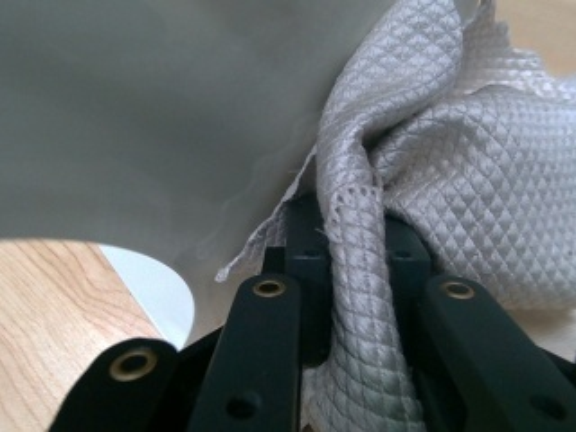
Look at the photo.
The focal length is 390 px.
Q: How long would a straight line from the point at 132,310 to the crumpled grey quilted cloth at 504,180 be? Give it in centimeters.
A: approx. 13.4 centimetres
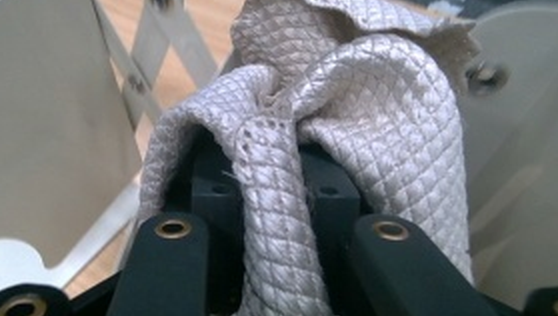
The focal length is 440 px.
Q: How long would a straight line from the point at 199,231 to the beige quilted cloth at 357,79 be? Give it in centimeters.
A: approx. 4.4 centimetres
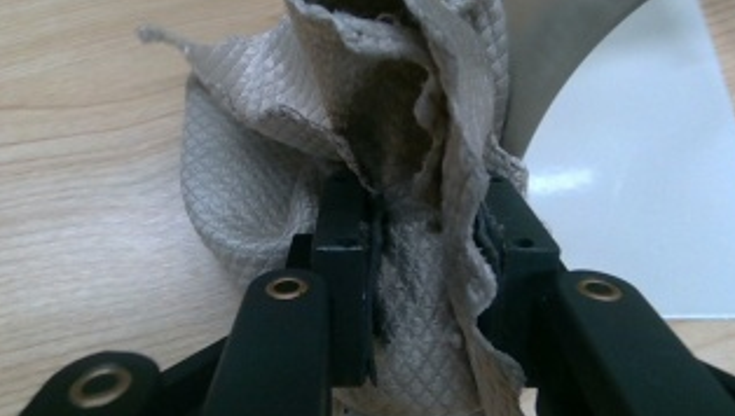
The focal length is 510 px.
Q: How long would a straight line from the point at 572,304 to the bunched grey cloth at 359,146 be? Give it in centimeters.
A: approx. 4.6 centimetres
